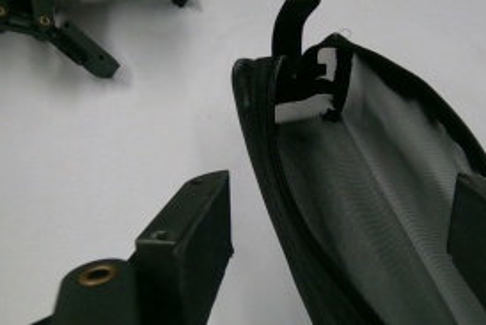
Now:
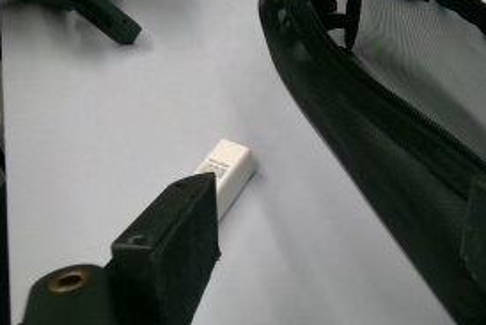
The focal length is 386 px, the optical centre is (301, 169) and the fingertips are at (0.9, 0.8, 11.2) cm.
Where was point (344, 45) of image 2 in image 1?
[333, 107]
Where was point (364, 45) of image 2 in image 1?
[352, 111]
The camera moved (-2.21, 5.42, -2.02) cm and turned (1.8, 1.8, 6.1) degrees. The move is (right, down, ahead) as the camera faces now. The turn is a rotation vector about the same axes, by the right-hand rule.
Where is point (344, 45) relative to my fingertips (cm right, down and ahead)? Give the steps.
In image 1: (333, 107)
Lens distortion: small
Corrected for the turn = (333, 107) rotated by (-1.8, -1.8, -6.1) degrees = (315, 117)
Shift in y = 117 - 45 = 72 px
Pixels from centre = 117 - 169 = -52 px
Depth = (focal length * move down - pixels from centre * move ahead) / shift = (386 * 5.42 - (-52) * (-2.02)) / 72 = (2092.12 - 105.04) / 72 = 1987.08 / 72 = 27.6 cm
Right of the camera = (x - centre x) * depth / focal length = (344 - 301) * 27.6 / 386 = 3.1 cm
Down from the camera = (y - centre y) * depth / focal length = (45 - 169) * 27.6 / 386 = -8.9 cm
From the fingertips = (right, down, depth) - fingertips = (3.1, -8.9, 27.6) - (0.9, 0.8, 11.2) = (2.2, -9.7, 16.4) cm
Between the fingers? no
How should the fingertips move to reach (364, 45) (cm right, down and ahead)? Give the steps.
In image 1: (352, 111)
Lens distortion: small
Corrected for the turn = (352, 111) rotated by (-1.8, -1.8, -6.1) degrees = (334, 119)
Shift in y = 119 - 45 = 74 px
Pixels from centre = 119 - 169 = -50 px
Depth = (focal length * move down - pixels from centre * move ahead) / shift = (386 * 5.42 - (-50) * (-2.02)) / 74 = (2092.12 - 101) / 74 = 1991.12 / 74 = 26.9 cm
Right of the camera = (x - centre x) * depth / focal length = (364 - 301) * 26.9 / 386 = 4.4 cm
Down from the camera = (y - centre y) * depth / focal length = (45 - 169) * 26.9 / 386 = -8.6 cm
From the fingertips = (right, down, depth) - fingertips = (4.4, -8.6, 26.9) - (0.9, 0.8, 11.2) = (3.5, -9.4, 15.7) cm
Between the fingers? no
